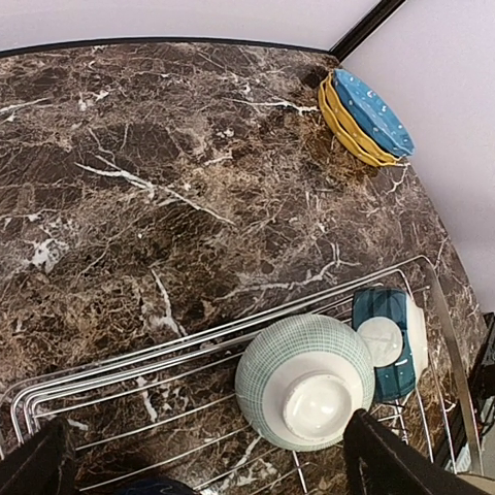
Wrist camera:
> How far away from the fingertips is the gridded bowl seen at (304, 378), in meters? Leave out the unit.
0.134
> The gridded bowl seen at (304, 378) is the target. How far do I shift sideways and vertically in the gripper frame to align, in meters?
right 0.062, down 0.073
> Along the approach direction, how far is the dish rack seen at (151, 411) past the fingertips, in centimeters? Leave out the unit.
12.3
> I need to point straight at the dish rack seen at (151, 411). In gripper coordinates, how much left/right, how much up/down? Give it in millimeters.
left 44, down 138
